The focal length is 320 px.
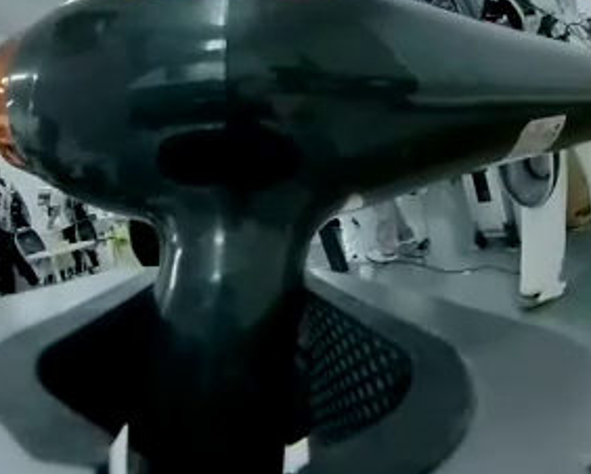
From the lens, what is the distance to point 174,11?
0.169 ft

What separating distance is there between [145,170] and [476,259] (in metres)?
2.21

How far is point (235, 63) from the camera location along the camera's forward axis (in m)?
0.06

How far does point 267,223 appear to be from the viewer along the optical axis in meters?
0.08

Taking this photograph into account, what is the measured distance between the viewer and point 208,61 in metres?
0.06

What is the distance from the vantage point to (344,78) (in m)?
0.06

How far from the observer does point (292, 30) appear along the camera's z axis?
56 millimetres

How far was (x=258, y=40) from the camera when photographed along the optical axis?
0.06m

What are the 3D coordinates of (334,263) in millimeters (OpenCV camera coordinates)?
(230, 158, 1988)

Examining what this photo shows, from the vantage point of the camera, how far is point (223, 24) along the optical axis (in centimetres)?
5.3

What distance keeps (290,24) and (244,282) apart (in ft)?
0.20

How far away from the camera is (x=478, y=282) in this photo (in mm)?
1695

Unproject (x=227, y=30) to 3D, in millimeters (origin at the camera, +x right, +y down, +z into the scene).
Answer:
(-13, -42, 53)

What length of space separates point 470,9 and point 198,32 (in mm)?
4386

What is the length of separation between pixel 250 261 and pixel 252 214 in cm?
1.2

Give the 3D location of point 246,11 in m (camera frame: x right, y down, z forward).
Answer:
(-0.009, -0.047, 0.053)
